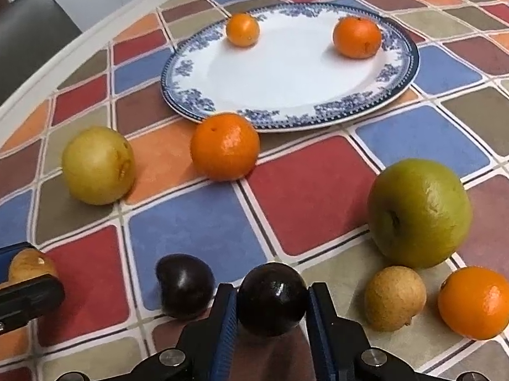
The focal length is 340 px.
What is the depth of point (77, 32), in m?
0.707
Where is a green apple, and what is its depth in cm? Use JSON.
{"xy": [419, 212], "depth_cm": 12.5}
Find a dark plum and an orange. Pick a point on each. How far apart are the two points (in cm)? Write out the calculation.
Dark plum: pixel (272, 298), depth ≈ 11.0 cm
Orange: pixel (476, 301), depth ≈ 11.5 cm
Difference in the image plane ≈ 8.3 cm
Depth difference = 11.5 - 11.0 = 0.5 cm
Total distance = √(difference in the image plane² + depth difference²) = √(8.3² + 0.5²) = 8.3 cm
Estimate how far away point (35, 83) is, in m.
0.372
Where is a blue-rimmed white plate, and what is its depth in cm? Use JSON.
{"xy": [398, 72], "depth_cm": 22.9}
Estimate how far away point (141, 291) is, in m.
0.165
